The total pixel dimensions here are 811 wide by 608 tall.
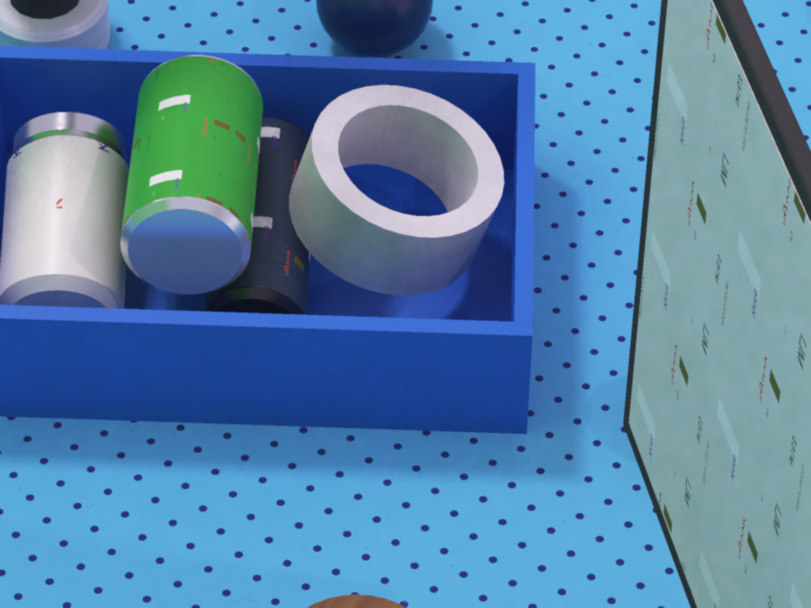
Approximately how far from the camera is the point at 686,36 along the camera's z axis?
132.9 centimetres

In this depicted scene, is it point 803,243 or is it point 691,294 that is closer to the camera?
point 803,243

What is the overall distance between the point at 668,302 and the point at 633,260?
1.323ft

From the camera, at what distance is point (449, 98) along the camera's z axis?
1.833 metres

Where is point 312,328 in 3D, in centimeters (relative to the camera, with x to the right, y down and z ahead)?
(-4.6, 1.2, 169.0)

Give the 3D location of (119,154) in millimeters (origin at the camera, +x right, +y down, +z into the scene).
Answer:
(-151, -79, 1785)

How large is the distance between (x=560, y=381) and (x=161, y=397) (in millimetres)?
209

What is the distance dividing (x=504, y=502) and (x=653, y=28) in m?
0.368

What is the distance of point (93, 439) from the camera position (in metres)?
1.737

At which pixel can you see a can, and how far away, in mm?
(192, 176), 1702 mm

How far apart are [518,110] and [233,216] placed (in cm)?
18.8

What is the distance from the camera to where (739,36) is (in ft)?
4.129

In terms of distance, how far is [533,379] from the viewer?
1.769 m

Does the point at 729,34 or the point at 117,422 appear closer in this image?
the point at 729,34

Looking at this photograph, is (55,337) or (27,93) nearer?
(55,337)

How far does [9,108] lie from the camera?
1850 mm

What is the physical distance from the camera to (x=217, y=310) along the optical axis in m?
1.742

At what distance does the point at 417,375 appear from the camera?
1713mm
